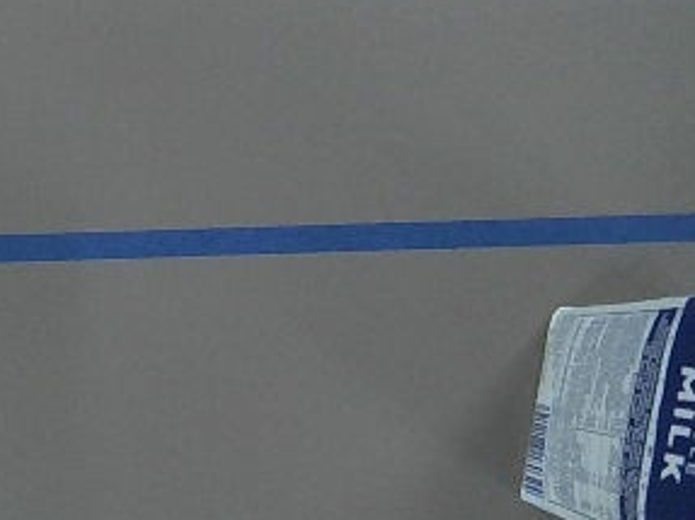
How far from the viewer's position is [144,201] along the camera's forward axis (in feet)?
1.324

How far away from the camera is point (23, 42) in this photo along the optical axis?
40.0cm

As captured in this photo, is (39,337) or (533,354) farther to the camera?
(533,354)

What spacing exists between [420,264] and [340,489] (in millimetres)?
86

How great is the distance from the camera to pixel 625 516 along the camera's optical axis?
0.321 meters

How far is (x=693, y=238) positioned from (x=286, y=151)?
0.495ft

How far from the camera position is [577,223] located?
426 mm

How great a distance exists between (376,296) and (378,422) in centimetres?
4.5

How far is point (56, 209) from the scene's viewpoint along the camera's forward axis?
399 millimetres

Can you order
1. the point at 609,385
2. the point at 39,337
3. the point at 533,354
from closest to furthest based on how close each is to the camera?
the point at 609,385 < the point at 39,337 < the point at 533,354

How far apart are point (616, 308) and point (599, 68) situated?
0.344 ft

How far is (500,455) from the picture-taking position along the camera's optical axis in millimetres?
417

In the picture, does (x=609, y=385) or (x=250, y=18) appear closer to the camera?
(x=609, y=385)

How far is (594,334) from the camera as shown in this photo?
0.368 meters

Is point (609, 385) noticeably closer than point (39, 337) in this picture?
Yes

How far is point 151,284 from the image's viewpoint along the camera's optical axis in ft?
1.319

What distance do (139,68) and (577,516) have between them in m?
0.214

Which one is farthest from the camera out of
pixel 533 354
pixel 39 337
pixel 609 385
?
pixel 533 354

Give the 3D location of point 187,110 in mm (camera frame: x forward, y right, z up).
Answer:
(408, -58, 55)

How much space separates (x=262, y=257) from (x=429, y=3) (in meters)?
0.111

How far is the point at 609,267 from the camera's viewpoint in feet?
1.400

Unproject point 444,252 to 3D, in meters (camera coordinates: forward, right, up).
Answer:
(0.418, 0.034, 0.003)

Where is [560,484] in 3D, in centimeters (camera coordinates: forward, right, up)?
(37.4, 6.7, -7.2)
